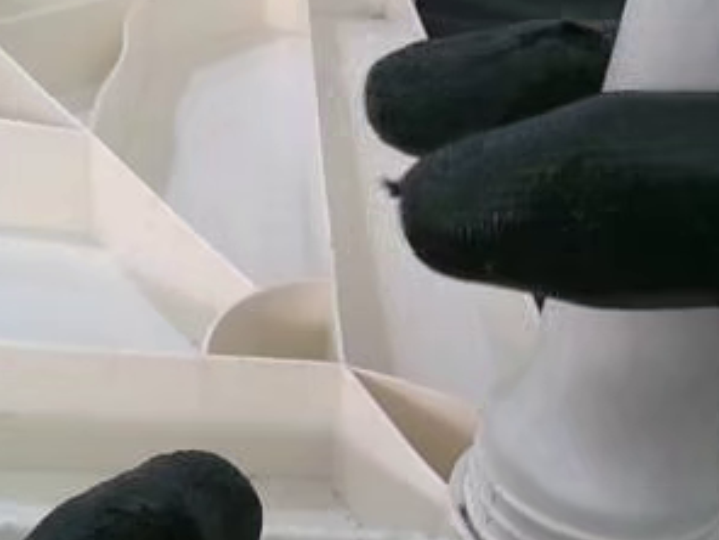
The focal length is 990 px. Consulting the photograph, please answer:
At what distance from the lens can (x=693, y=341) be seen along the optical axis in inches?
5.87

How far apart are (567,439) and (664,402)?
18 mm

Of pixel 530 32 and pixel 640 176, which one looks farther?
pixel 530 32

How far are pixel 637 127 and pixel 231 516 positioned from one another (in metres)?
0.061

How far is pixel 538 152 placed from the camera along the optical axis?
0.112 metres

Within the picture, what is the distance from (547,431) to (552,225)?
2.65 inches

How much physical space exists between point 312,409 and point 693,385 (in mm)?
82

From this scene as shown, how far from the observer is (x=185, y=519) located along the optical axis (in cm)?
8.5

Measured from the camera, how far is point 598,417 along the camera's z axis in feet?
0.528

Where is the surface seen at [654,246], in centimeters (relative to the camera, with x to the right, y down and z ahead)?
(3.3, -0.3, 10.9)

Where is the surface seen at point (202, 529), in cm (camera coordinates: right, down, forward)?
(-1.3, 2.2, 8.7)

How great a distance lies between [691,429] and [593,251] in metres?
0.065

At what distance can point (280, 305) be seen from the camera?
22.6 centimetres

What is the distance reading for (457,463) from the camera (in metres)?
0.192

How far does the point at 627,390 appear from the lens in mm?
157

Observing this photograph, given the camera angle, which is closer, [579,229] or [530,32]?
[579,229]

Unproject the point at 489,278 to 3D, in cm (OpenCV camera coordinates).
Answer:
(1.5, 0.1, 11.8)

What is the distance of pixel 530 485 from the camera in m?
0.170

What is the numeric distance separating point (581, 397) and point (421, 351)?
85 mm

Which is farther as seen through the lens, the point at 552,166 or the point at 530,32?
the point at 530,32

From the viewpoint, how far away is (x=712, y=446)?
16.6cm
